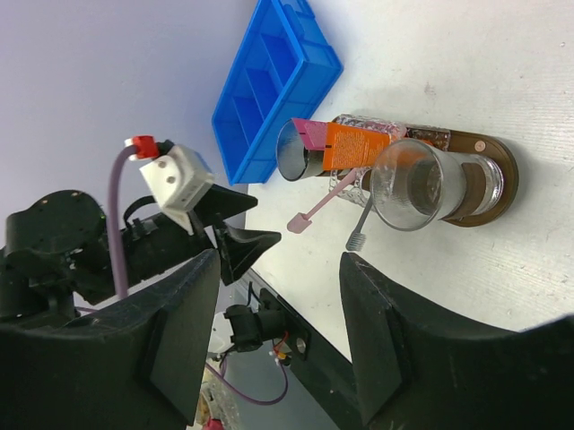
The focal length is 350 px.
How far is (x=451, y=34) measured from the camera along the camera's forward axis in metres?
0.41

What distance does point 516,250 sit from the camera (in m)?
0.36

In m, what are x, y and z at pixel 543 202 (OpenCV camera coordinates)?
(0.252, -0.011, 0.339)

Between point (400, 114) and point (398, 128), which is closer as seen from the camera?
point (398, 128)

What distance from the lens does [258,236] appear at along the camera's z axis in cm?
38.4

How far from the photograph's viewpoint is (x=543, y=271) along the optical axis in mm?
343

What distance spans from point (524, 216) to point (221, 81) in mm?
704

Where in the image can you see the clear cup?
[421,184]

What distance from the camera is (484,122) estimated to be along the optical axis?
384 mm

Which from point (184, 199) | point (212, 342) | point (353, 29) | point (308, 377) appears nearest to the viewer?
point (184, 199)

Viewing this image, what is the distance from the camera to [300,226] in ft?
1.46

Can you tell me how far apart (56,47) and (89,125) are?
152 millimetres

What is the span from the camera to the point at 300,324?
0.71m

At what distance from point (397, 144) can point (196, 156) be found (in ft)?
0.59

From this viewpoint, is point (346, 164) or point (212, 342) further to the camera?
point (212, 342)

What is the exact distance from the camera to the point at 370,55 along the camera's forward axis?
1.711 feet

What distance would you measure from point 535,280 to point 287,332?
0.51 m

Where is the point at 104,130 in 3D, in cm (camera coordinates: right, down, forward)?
(-38.6, -17.8, 74.8)
